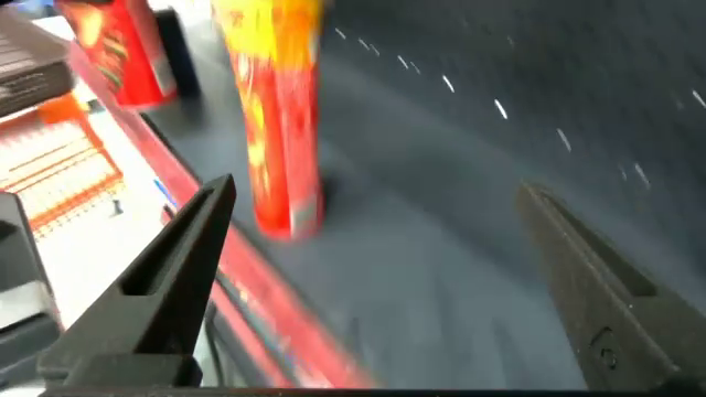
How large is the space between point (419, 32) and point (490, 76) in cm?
10.2

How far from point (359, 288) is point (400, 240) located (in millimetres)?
66

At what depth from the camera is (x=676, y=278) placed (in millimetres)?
348

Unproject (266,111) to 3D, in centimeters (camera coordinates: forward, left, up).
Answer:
(26.6, 6.0, 6.1)

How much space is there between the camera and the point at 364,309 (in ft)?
1.043

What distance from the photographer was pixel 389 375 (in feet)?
0.904

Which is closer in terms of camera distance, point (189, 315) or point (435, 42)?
point (189, 315)

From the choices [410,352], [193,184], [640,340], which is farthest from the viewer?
[193,184]

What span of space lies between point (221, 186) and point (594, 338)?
4.20 inches

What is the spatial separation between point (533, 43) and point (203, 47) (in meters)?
0.484

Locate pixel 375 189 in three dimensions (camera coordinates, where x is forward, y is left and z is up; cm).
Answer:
(40.6, -3.0, 0.8)

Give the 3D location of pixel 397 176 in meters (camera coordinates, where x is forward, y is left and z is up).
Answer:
(0.416, -0.055, 0.022)

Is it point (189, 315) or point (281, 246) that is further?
point (281, 246)

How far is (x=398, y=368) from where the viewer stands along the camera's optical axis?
279mm

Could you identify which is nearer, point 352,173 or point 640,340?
point 640,340

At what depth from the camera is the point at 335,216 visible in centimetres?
38.5

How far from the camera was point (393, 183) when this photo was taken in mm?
409

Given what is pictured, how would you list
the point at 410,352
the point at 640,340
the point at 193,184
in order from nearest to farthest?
1. the point at 640,340
2. the point at 410,352
3. the point at 193,184

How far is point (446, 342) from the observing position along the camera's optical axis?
0.966 ft

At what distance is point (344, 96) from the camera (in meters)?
0.512

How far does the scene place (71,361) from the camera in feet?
0.210

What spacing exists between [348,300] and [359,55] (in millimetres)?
360
